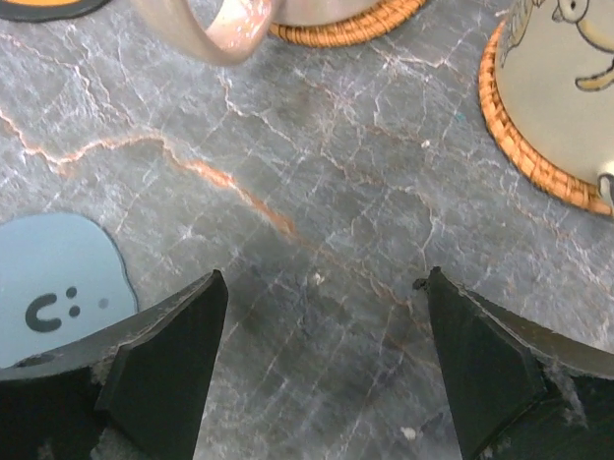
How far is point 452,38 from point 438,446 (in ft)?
0.53

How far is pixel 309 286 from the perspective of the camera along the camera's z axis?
156 millimetres

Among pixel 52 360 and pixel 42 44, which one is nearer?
pixel 52 360

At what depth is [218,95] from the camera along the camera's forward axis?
0.600 feet

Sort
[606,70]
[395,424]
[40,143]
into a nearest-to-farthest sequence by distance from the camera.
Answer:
[606,70] < [395,424] < [40,143]

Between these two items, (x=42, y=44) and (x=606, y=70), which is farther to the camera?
(x=42, y=44)

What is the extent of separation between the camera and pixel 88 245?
0.17 metres

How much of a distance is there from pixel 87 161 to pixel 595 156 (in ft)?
0.62

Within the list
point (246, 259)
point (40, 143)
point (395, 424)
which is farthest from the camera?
point (40, 143)

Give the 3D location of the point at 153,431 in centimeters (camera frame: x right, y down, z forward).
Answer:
(-3.2, 4.2, 9.0)

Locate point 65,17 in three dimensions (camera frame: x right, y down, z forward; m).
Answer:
(-0.111, -0.099, 0.203)

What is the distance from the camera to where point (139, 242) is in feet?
0.55

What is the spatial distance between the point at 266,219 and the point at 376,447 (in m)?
0.09

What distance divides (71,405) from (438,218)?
0.13 metres

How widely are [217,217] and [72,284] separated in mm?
61

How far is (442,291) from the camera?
12.9 centimetres

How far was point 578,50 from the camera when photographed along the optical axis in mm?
111

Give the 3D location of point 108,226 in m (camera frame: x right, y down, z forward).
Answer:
(-0.078, -0.001, 0.172)

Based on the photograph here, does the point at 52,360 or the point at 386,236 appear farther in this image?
the point at 386,236

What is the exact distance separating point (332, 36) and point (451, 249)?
0.10 meters

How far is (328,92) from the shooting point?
0.18 m

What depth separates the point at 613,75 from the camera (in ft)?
0.35

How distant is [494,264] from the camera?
0.495 ft
